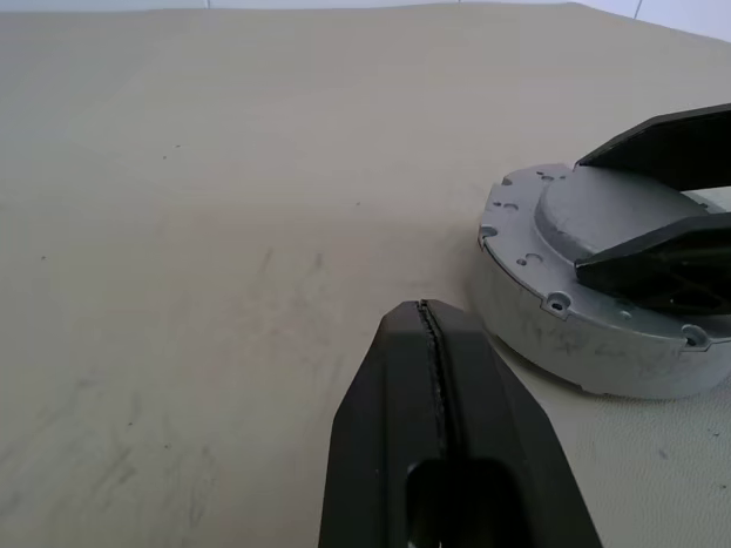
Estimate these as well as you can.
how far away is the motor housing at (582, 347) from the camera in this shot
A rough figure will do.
131 millimetres
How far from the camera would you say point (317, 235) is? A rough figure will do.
210 millimetres
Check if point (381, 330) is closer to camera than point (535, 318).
yes
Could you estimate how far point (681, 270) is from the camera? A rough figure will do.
114 millimetres
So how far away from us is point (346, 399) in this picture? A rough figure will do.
67 millimetres
